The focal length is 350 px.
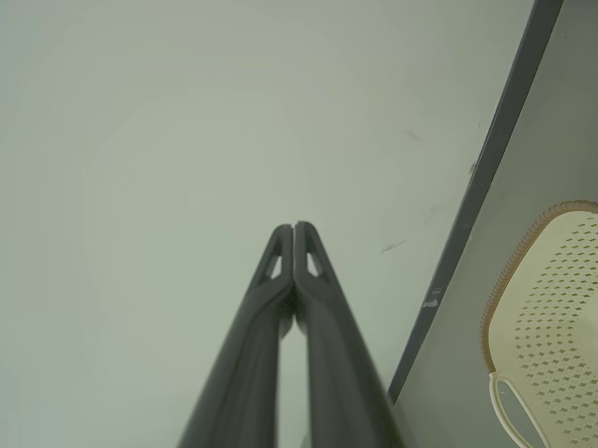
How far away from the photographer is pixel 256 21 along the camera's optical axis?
43.4 centimetres

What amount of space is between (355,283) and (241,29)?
564mm

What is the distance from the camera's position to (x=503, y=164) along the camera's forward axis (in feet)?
1.936

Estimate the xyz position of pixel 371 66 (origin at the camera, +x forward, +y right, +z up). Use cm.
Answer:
(50.8, 10.6, 23.1)

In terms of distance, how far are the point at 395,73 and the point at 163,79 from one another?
335 mm

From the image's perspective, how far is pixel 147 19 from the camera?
0.400m

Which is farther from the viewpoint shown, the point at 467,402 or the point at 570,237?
the point at 467,402

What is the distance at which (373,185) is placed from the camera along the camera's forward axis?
651mm

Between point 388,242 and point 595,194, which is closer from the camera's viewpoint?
point 595,194

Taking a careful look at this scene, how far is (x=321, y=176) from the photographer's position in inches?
23.90

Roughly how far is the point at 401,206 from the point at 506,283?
0.865ft

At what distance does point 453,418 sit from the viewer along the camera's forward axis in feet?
2.557

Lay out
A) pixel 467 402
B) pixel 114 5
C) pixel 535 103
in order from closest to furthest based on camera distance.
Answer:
1. pixel 114 5
2. pixel 535 103
3. pixel 467 402

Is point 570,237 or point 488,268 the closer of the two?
point 570,237

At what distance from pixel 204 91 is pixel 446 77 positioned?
0.369 meters

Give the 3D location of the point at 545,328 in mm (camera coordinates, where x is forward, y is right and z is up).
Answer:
(491, 338, -144)

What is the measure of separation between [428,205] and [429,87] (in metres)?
0.248

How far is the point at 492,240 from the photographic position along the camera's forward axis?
0.629 meters

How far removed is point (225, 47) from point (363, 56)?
19.5 cm

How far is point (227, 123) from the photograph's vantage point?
1.645ft

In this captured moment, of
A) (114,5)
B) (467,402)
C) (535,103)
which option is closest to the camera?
(114,5)

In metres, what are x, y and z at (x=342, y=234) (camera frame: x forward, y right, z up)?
(0.694, 0.085, -0.020)

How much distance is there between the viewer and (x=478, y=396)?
688 mm
